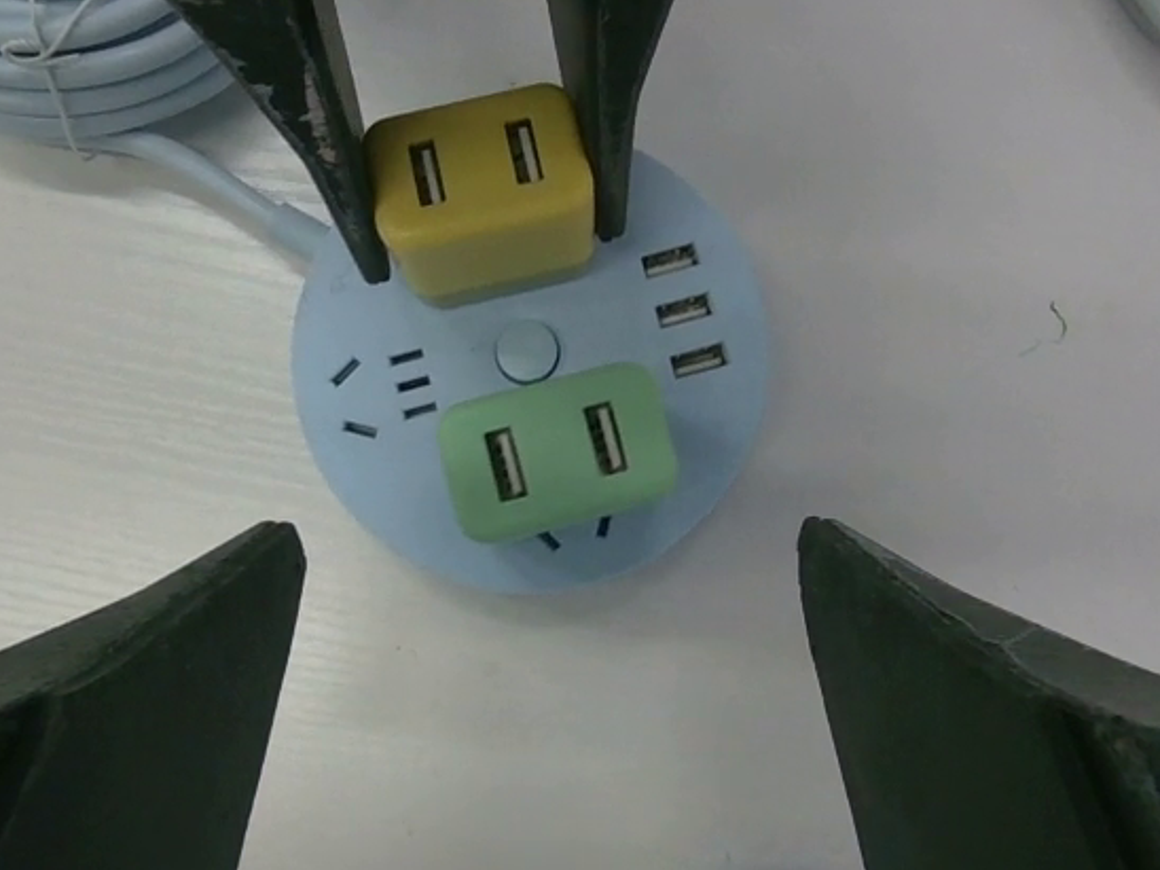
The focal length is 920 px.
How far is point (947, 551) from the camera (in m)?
0.239
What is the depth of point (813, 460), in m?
0.239
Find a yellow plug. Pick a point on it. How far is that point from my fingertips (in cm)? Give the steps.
Where the fingertips would meet: at (544, 536), depth ≈ 15.0 cm
Yellow plug: at (481, 166), depth ≈ 15.9 cm
Ahead = object depth - fingertip depth = 15.9 - 15.0 = 0.9 cm
Right of the fingertips ≈ -1.1 cm
Down from the fingertips ≈ -6.3 cm
Total distance = √(ahead² + right² + down²) = √(0.9² + (-1.1)² + (-6.3)²) = 6.5 cm
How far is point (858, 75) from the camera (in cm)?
24.8
